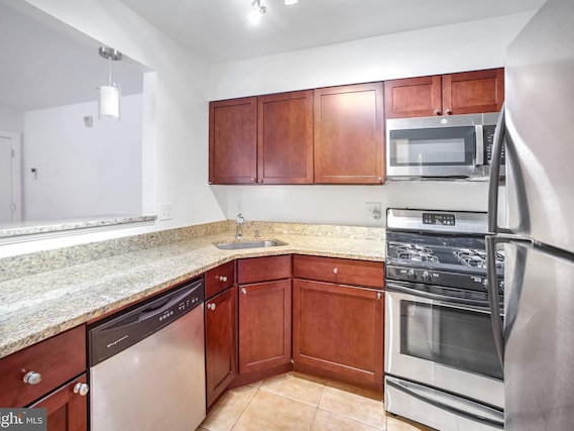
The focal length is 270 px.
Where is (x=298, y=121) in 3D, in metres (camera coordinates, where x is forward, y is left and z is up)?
(2.08, -0.09, 0.72)

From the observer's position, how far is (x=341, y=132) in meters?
1.95

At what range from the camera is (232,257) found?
1678 mm

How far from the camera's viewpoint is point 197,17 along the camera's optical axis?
5.92 feet

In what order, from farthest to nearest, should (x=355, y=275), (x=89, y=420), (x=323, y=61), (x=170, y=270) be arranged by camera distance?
(x=323, y=61) → (x=355, y=275) → (x=170, y=270) → (x=89, y=420)

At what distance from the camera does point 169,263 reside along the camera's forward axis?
1472 millimetres

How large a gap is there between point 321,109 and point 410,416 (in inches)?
80.0

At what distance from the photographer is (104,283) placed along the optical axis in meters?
1.19

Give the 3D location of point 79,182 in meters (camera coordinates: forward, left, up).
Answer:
(3.64, 2.67, 0.43)

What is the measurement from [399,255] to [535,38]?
1.23 m

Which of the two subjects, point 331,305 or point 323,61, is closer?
point 331,305

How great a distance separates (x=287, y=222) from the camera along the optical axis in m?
2.46

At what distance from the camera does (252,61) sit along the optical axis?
238 cm

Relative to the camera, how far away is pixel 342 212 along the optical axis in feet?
7.46

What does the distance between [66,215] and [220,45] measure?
10.7 feet

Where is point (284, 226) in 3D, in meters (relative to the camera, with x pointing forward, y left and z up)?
(2.44, 0.01, -0.10)

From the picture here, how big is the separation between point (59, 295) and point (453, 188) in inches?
91.1

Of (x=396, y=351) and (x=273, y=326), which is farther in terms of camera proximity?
(x=273, y=326)

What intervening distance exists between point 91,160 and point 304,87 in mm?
2950

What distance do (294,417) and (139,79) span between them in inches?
123

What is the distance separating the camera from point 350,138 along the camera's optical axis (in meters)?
1.93

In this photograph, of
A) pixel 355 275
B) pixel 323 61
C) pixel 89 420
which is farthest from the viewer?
pixel 323 61
